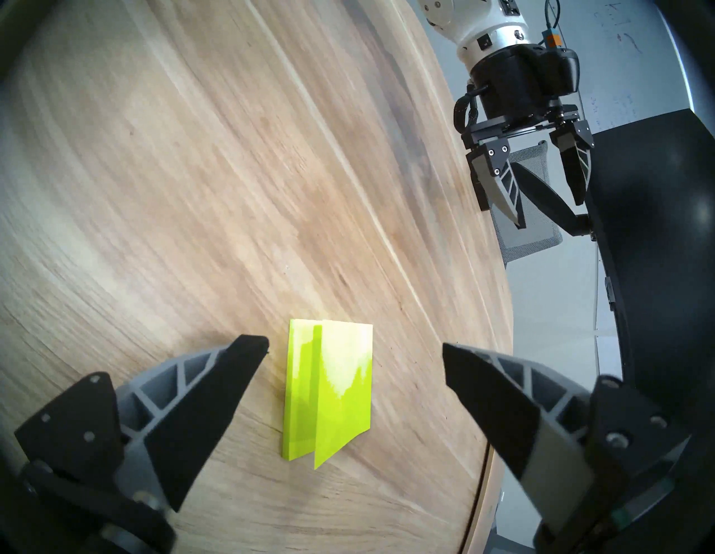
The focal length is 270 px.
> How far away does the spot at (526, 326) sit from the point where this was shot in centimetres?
Around 250.4 cm.
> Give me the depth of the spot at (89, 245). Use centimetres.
Around 8.4 cm.
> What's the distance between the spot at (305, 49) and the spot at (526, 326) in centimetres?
Around 297.7 cm.
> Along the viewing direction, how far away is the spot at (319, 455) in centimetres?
Around 13.4 cm.
